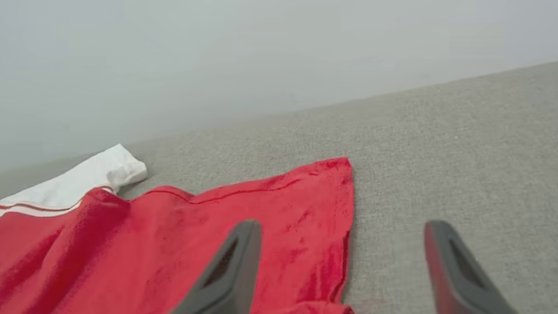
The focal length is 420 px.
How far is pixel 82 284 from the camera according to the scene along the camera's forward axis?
1.011ft

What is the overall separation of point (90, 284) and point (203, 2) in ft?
1.322

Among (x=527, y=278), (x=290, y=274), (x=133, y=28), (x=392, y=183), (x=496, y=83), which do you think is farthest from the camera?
(x=133, y=28)

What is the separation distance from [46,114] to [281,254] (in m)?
0.593

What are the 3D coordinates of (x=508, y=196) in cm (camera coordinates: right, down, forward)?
(14.8, 2.4, 24.8)

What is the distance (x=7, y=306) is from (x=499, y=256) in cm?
33.6

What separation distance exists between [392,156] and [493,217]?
4.02 inches

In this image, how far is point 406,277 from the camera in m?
0.223

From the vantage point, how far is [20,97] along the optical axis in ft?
2.319

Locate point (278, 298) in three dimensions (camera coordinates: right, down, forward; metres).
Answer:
(-0.001, 0.082, 0.234)

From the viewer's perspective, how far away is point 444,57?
1.839ft

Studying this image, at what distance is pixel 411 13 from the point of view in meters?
0.542

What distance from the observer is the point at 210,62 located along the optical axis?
24.53 inches

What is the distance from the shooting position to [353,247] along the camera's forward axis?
0.827 ft

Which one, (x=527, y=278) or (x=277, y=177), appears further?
(x=277, y=177)

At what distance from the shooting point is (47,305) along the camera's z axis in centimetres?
29.3

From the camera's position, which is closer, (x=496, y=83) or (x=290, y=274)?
(x=290, y=274)

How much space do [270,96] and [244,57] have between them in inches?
2.55

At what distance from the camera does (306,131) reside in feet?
1.329

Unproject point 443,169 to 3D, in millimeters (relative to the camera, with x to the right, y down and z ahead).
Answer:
(120, 8, 290)

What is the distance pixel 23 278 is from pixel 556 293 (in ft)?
1.188

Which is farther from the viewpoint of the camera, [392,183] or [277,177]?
[277,177]

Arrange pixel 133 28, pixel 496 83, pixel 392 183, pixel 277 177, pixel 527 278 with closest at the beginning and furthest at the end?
pixel 527 278, pixel 392 183, pixel 277 177, pixel 496 83, pixel 133 28
